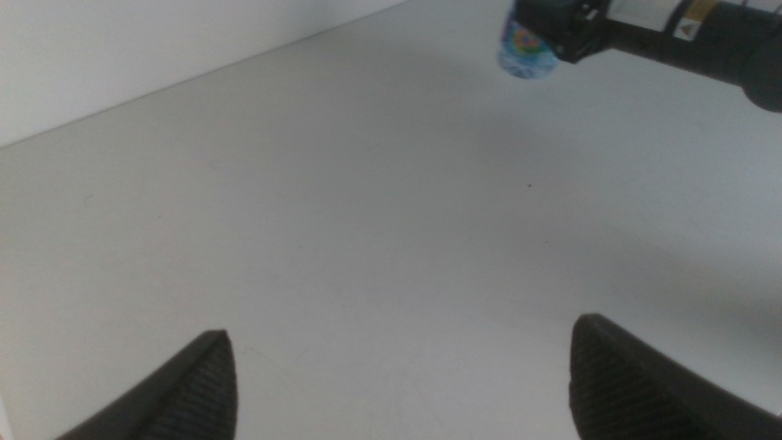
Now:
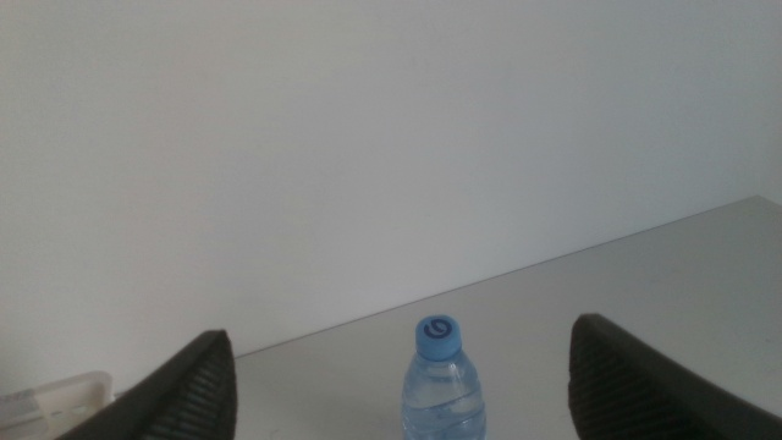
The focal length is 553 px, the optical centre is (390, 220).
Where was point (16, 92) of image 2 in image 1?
out of view
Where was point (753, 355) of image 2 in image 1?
[533, 111]
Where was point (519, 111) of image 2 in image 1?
out of view
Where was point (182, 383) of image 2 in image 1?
on the gripper
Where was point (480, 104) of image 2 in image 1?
out of view
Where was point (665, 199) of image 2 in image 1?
out of view
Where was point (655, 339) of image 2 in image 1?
[456, 105]
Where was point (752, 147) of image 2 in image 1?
out of view
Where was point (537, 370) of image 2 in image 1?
[353, 138]
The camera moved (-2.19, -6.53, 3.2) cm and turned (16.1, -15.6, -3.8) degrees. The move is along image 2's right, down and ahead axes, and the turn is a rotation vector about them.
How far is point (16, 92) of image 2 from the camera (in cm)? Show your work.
In image 1: out of view, so can't triangulate
Depth ≈ 42.7 cm
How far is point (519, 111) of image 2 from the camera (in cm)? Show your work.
In image 1: out of view, so can't triangulate
Depth ≈ 60.1 cm
